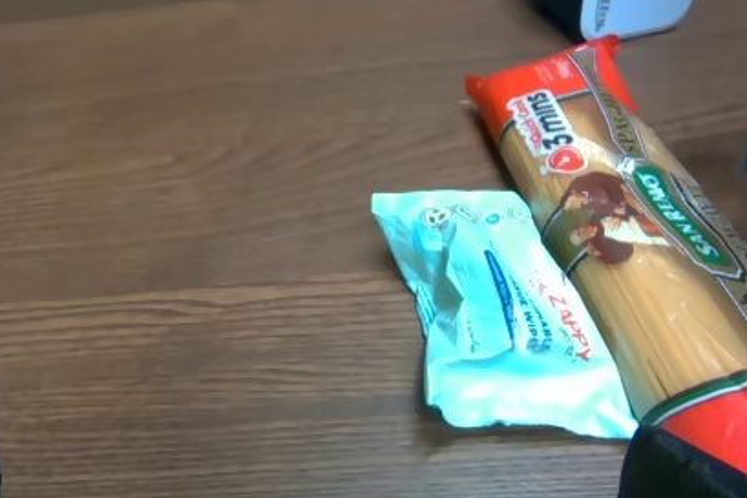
Width-wise, the teal packet seen at (521, 367) comes in at 68 millimetres.
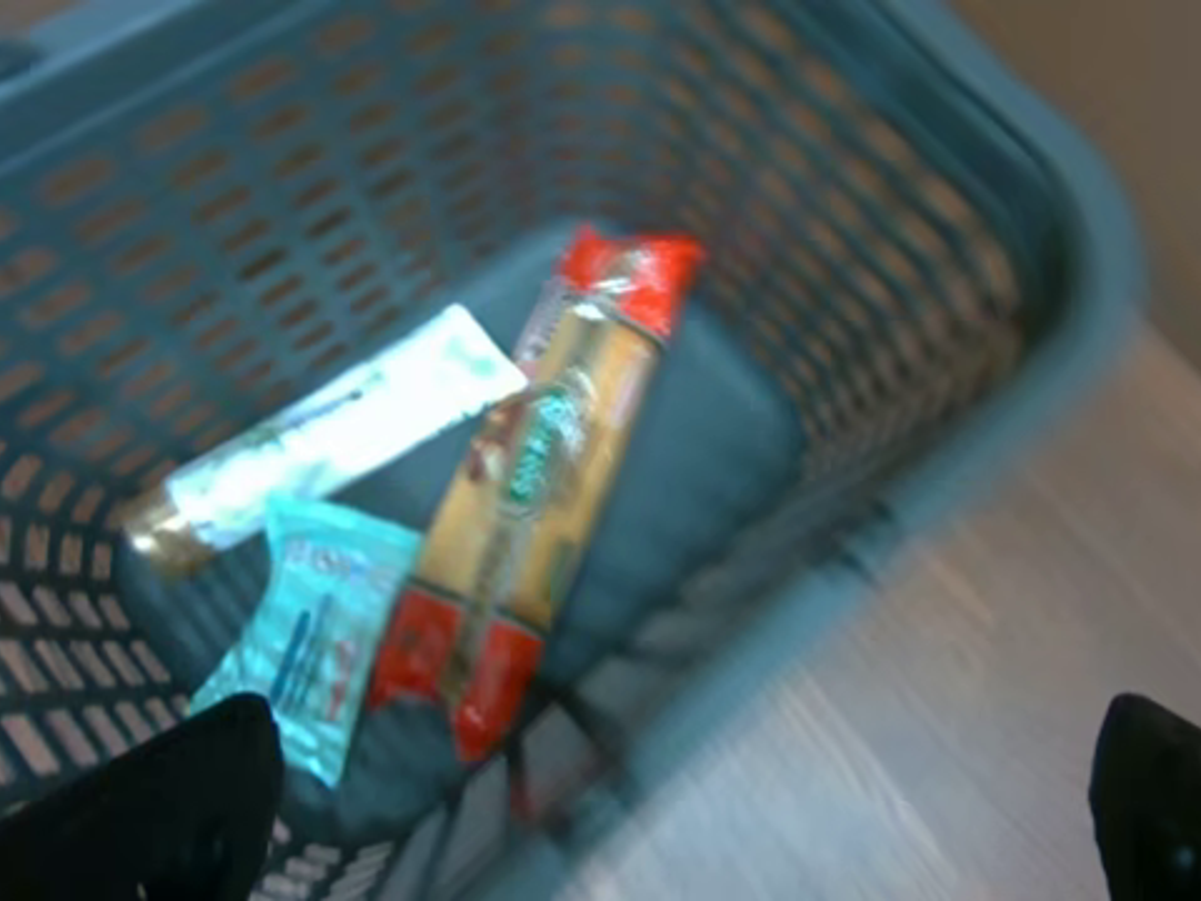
Width-wise, the snack bag seen at (511, 526) comes in at 77 millimetres.
